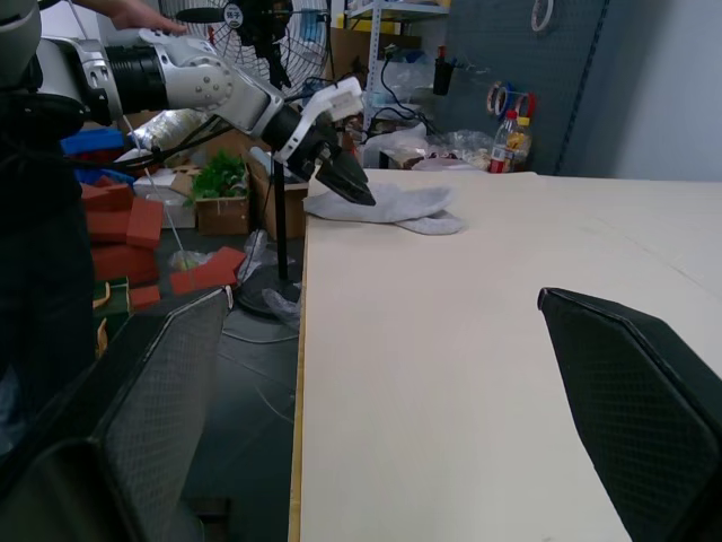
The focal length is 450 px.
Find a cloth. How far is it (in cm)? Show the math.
Position in the image: (417, 211)
Endpoints: (303, 203), (445, 211)
Size in the image = sqrt((445 - 303)^2 + (211 - 203)^2) = 142 px
Actual size: about 17.1 cm
Distance = focal length * actual size / size in the image = 450 * 17.1 / 142 = 54.2 cm
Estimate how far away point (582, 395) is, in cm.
8.6
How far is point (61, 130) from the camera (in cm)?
35.3
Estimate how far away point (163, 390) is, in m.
0.068
